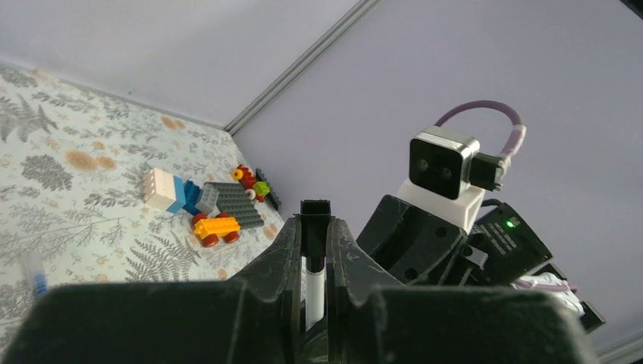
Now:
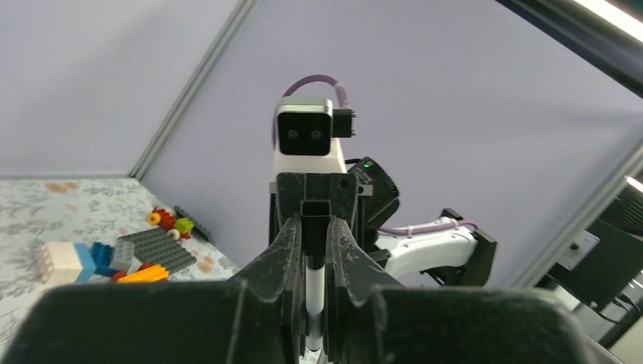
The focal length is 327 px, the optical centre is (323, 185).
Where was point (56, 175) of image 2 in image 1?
[170, 112]
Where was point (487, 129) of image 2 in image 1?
[604, 184]
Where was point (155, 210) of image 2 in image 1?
[239, 167]
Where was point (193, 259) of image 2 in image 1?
[261, 222]
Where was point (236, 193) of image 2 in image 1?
[315, 173]
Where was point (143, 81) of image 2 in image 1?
[264, 46]
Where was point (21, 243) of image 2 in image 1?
[135, 163]
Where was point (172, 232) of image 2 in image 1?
[249, 191]
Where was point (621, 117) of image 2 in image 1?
out of view
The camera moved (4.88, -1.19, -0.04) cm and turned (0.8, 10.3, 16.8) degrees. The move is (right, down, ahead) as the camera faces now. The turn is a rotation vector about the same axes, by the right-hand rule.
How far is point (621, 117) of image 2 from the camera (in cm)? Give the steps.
Same point in image 1: out of view, so can't triangulate
Estimated depth ≈ 76.0 cm
